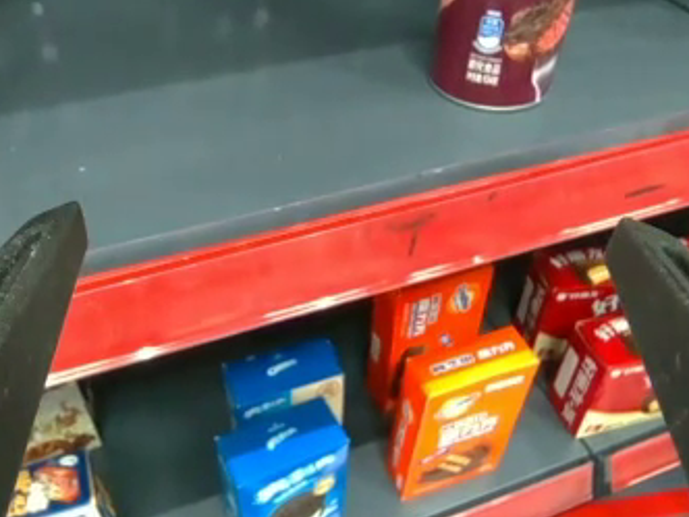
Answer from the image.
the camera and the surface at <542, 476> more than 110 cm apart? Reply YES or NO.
NO
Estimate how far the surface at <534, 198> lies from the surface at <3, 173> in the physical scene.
Approximately 25.4 cm.
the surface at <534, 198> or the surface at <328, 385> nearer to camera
That's the surface at <534, 198>.
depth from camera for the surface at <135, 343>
28.1 cm from the camera.
